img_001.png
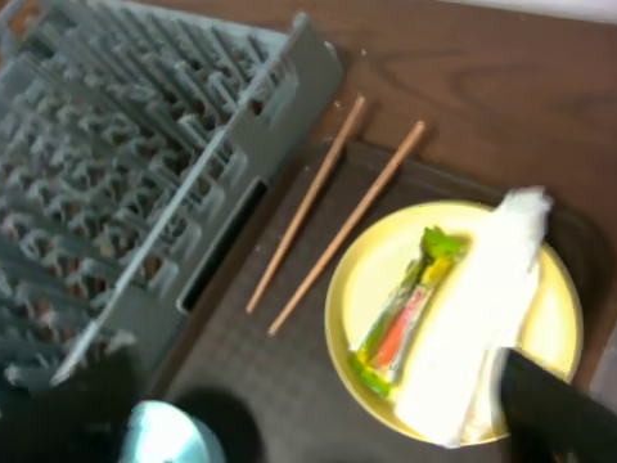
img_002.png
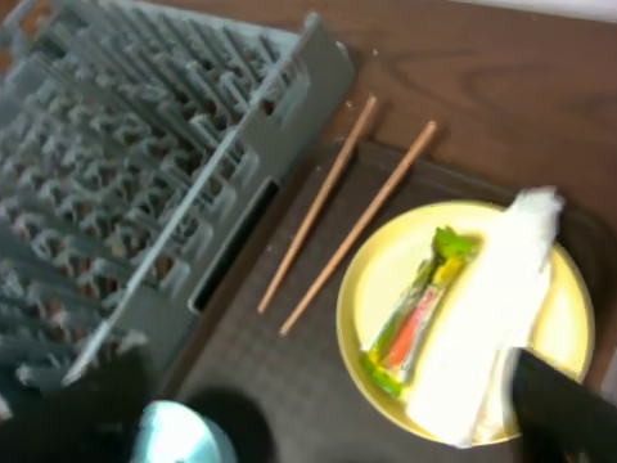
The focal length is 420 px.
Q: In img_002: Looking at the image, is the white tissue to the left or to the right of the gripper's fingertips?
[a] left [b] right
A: b
